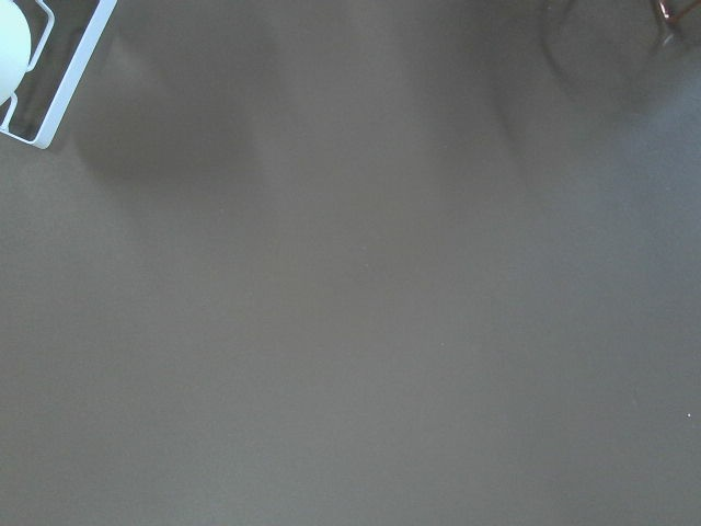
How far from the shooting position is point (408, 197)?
0.34 metres

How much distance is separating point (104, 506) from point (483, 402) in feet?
0.84

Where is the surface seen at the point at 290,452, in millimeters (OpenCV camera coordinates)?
(-39, 121, 332)

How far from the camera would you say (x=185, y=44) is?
1.122 ft

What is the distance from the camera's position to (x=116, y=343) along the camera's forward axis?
336mm

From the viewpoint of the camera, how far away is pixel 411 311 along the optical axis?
333mm

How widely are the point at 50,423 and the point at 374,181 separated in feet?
0.87

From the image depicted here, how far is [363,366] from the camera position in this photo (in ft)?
1.09

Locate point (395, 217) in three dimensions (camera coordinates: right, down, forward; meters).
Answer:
(0.030, -0.032, 0.336)

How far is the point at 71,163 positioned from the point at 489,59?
0.941ft

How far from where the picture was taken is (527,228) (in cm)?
33.4

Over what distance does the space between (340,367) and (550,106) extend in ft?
0.72

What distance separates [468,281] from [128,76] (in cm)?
26.5

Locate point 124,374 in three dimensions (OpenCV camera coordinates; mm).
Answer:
(-149, 71, 335)

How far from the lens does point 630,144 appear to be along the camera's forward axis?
335 mm

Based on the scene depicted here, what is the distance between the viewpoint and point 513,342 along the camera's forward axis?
1.089 ft

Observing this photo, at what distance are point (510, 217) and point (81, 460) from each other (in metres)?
0.32

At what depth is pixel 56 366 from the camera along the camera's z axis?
0.34 meters
